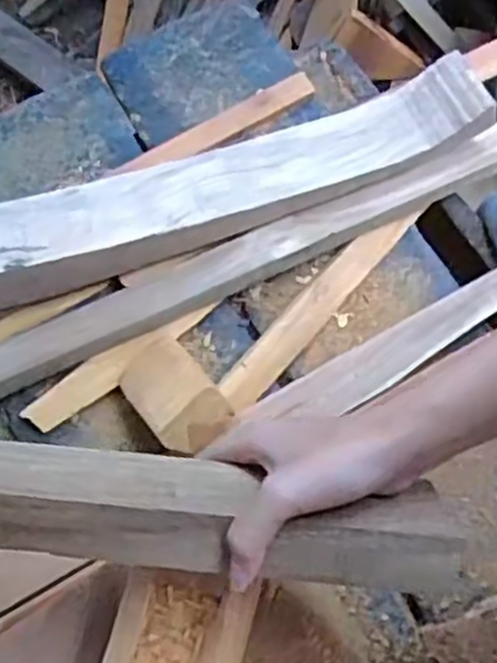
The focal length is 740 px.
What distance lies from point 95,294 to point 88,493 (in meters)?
0.331

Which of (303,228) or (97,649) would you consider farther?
(303,228)

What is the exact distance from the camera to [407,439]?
0.352 m

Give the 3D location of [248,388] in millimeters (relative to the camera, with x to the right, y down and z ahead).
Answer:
(0, 48, 649)

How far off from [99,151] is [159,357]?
0.242 metres

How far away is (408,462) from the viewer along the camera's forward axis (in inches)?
14.07

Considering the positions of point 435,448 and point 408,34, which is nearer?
point 435,448

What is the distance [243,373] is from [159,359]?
7.4 cm

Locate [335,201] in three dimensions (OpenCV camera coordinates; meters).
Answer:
(0.078, -0.117, 0.660)

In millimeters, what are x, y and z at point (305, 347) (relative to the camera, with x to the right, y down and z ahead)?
(51, 13, 676)

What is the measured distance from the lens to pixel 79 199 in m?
0.659

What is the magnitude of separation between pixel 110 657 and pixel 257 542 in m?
0.131

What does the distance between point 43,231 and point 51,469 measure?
0.294 metres

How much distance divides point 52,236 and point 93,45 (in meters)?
0.963

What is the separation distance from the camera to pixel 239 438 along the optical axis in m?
0.405

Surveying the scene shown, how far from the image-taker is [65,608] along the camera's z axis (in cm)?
48.7

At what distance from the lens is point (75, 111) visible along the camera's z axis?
753mm

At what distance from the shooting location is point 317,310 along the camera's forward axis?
0.675m

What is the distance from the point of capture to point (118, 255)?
65.2 centimetres

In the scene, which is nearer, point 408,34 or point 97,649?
point 97,649

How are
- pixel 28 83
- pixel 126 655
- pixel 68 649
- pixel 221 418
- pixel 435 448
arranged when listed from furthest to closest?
1. pixel 28 83
2. pixel 221 418
3. pixel 68 649
4. pixel 126 655
5. pixel 435 448

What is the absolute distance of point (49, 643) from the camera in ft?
1.576

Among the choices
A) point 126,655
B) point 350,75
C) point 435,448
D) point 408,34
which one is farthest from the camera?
point 408,34
